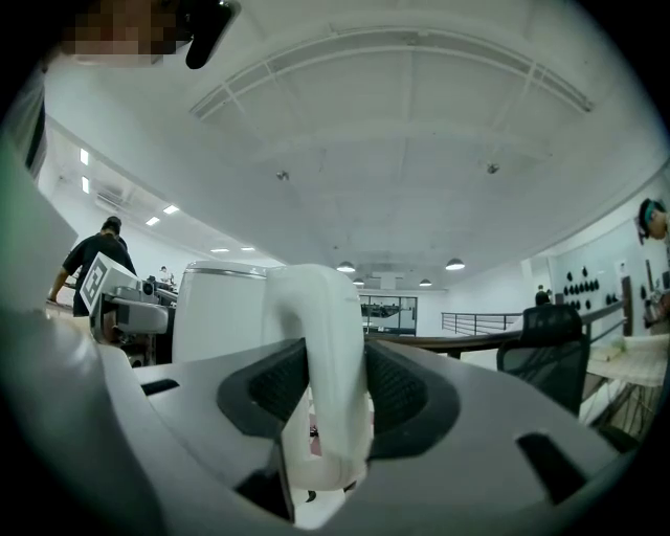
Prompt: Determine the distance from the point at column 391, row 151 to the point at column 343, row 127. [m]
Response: 0.87 m

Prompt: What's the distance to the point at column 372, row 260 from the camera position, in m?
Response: 6.31 m

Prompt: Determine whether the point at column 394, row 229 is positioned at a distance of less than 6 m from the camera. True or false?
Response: true

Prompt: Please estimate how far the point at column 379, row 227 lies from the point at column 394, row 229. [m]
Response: 0.44 m

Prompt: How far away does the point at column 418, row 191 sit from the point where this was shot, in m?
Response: 2.94 m

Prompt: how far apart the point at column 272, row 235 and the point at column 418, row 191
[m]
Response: 3.45 m

